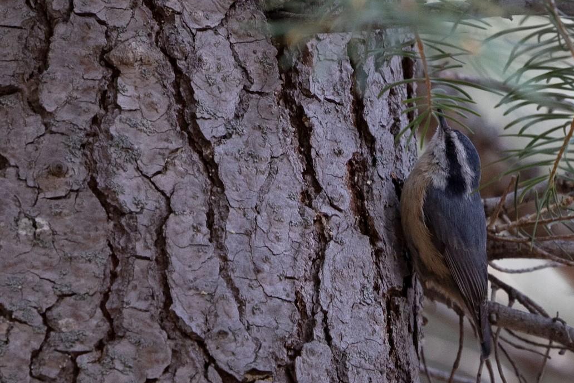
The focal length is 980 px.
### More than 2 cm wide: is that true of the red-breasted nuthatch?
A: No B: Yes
B

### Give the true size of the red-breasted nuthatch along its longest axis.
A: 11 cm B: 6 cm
A

